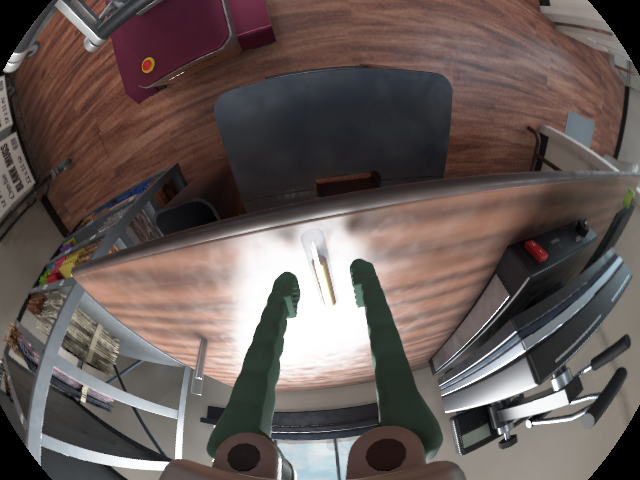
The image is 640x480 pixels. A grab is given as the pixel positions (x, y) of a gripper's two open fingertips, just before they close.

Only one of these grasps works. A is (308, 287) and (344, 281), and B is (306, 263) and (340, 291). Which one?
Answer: A

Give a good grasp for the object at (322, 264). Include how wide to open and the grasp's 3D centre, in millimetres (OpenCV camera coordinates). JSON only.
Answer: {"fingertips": [[307, 281], [342, 275]], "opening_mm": 35, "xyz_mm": [5, 37, 208]}

